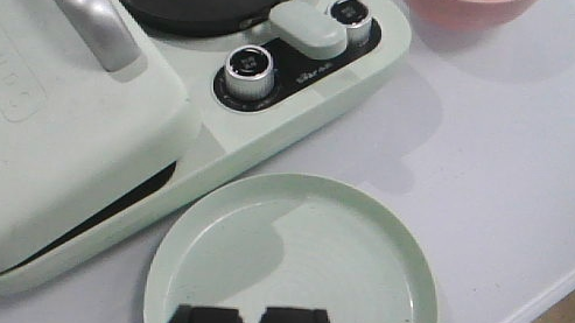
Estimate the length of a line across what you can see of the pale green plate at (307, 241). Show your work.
Actual span ≈ 18.0 cm
Edges: (165, 238), (437, 319)
Span in the image = √((437 - 165)² + (319 - 238)²) = 284 px
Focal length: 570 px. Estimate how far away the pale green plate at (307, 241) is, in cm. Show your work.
Distance from the camera = focal length × actual span / span in the image = 570 × 18.0 / 284 = 36.1 cm
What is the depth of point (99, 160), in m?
0.311
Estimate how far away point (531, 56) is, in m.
0.480
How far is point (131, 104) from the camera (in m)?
0.316
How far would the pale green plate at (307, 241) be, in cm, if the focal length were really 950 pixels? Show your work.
Distance from the camera = focal length × actual span / span in the image = 950 × 18.0 / 284 = 60.2 cm
